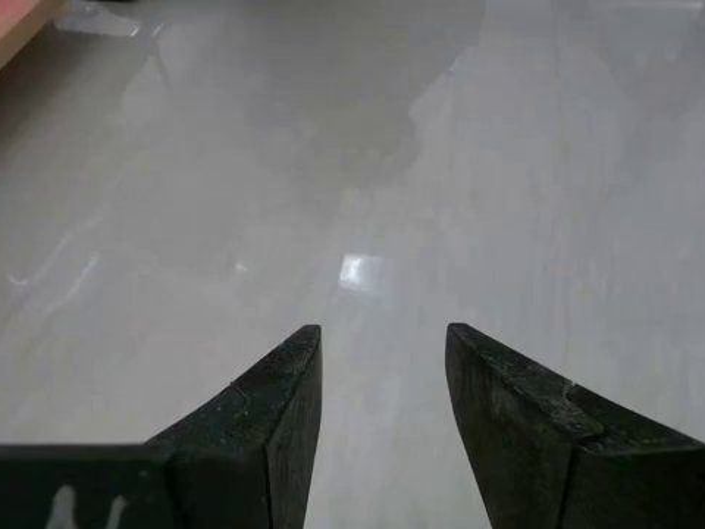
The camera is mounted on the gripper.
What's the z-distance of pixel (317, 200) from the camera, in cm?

25.5cm.

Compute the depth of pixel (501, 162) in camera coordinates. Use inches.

10.5in.

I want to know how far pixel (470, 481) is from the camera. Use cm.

17.6cm.

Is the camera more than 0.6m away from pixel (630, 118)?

No.

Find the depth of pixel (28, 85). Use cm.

31.8cm.

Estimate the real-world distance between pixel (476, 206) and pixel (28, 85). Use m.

0.308m.

